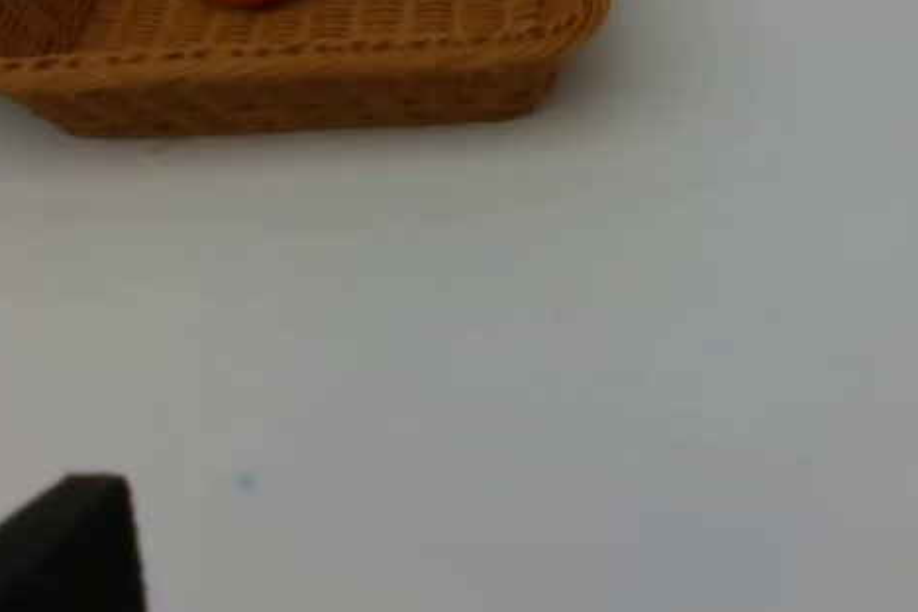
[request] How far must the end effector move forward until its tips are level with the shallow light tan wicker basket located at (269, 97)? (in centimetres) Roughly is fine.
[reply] 41 cm in the pointing direction.
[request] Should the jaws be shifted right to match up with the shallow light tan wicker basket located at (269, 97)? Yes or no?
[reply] No.
